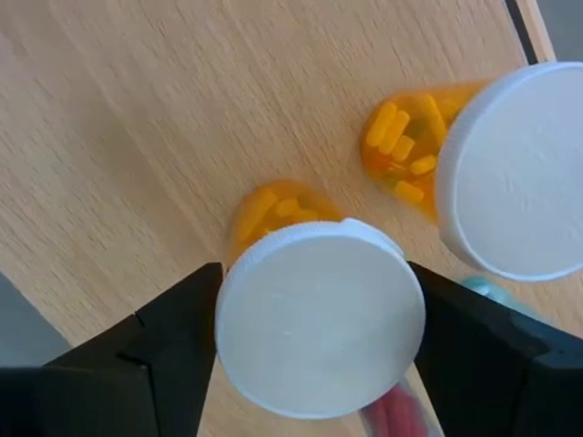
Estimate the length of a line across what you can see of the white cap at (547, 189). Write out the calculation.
True size ≈ 4.4 cm
Endpoints: (547, 63), (547, 279)
Apparent size = 279 - 63 = 216 px
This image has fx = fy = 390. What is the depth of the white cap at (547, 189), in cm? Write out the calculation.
Depth = focal length * true size / apparent size = 390 * 4.4 / 216 = 7.9 cm
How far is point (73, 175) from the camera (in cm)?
13.0
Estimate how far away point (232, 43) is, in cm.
12.5
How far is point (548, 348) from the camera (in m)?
0.062
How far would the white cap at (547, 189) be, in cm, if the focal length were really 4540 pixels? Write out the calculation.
Depth = focal length * true size / apparent size = 4540 * 4.4 / 216 = 92.5 cm
